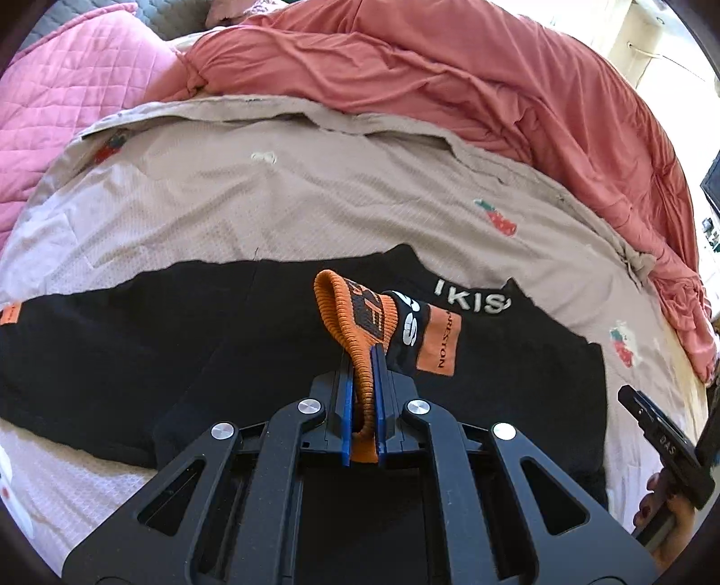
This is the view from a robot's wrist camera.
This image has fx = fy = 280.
The depth of the point at (x=519, y=166) exceeds that of the point at (x=393, y=214) by 5.0 in.
The depth of the point at (x=386, y=78) exceeds that of the point at (x=399, y=356) by 7.9 in.
The depth of the point at (x=412, y=244) exceeds that of the point at (x=329, y=341) by 3.4 in.
The point at (x=167, y=188) has a depth from the camera of 9.3 in.
Measured in 3D, the distance from the point at (x=412, y=244) to the point at (x=386, y=78) is 12.3 in.
